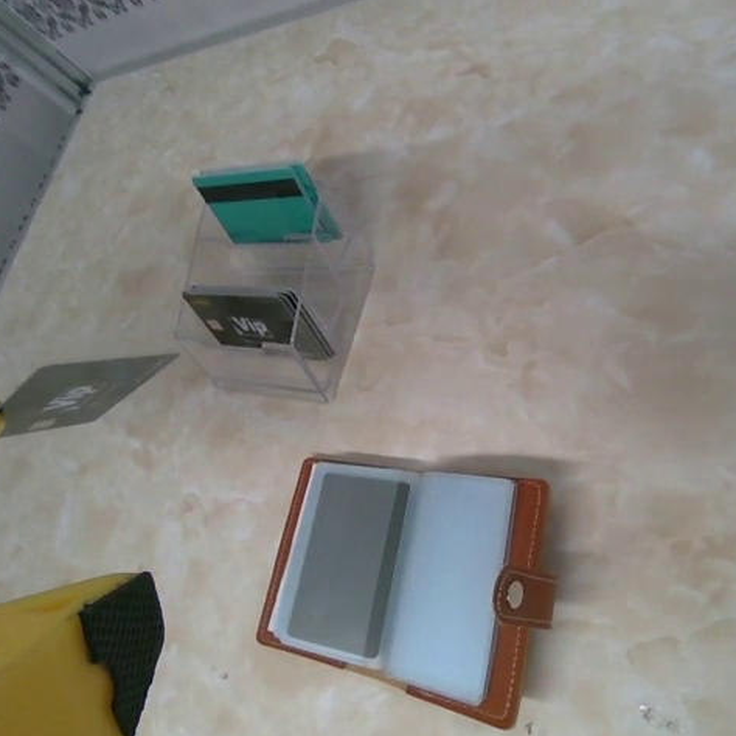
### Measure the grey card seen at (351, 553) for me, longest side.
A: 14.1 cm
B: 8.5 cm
B

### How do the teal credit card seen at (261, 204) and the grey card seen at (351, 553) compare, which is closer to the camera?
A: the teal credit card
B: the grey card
B

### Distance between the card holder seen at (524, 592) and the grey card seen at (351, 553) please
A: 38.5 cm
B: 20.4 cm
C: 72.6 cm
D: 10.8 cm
D

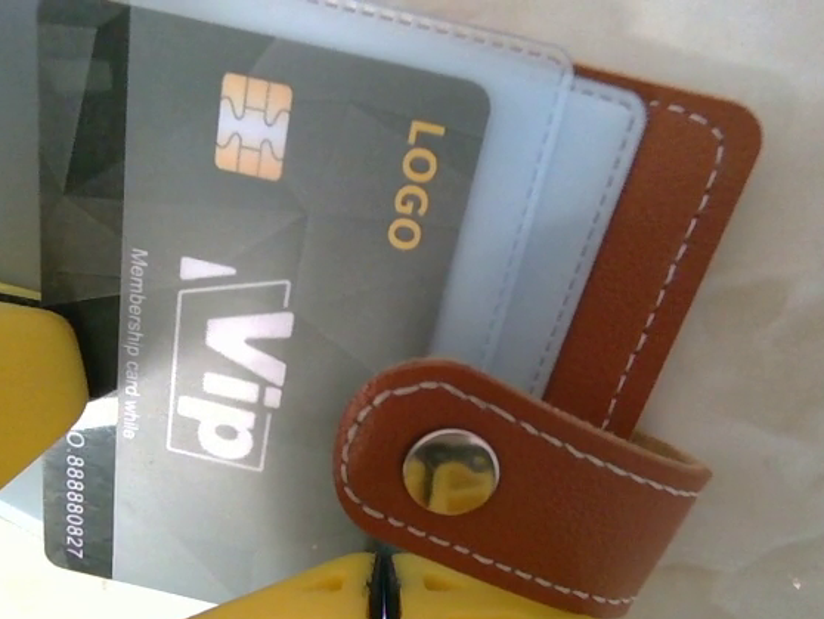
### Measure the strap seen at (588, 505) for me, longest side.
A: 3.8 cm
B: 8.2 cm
A

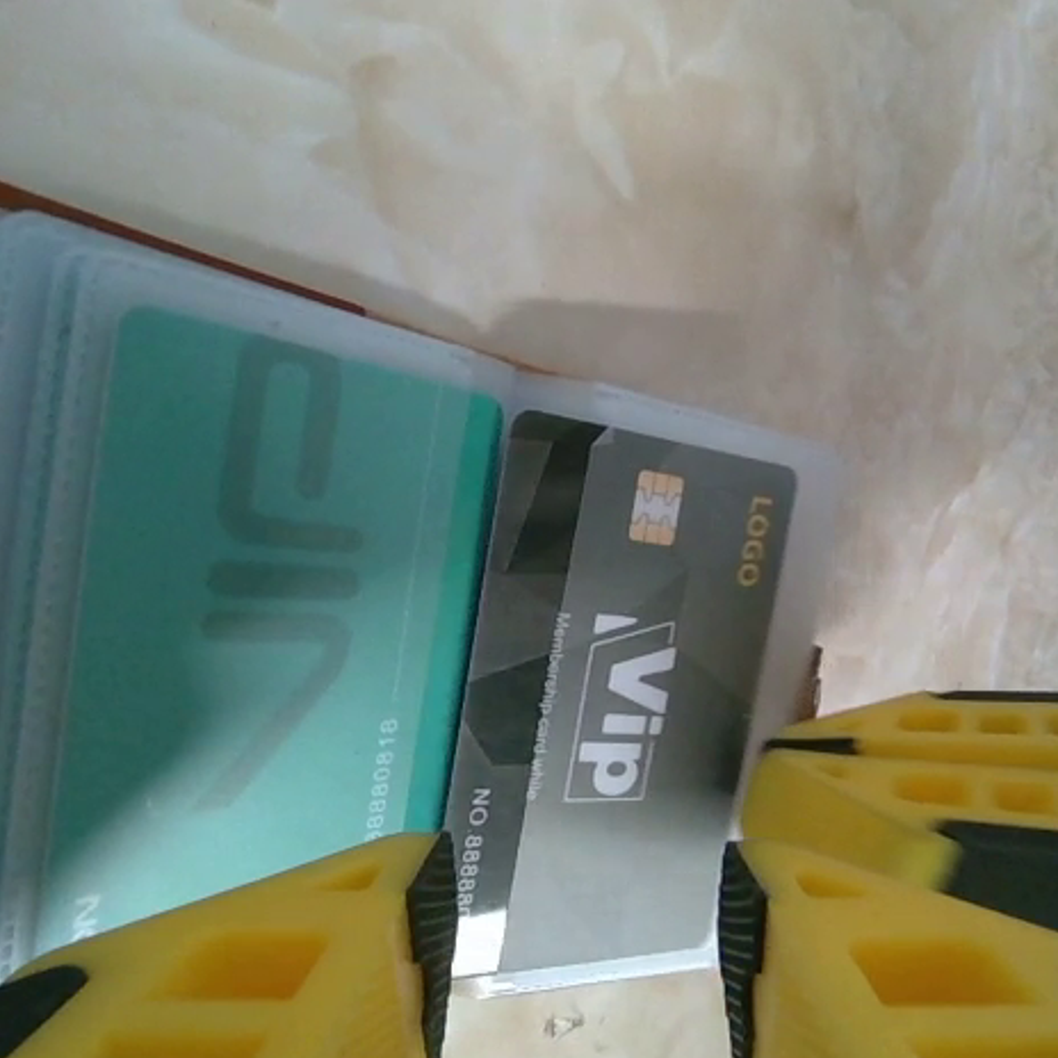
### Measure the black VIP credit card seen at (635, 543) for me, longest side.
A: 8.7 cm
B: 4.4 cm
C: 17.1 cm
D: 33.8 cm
A

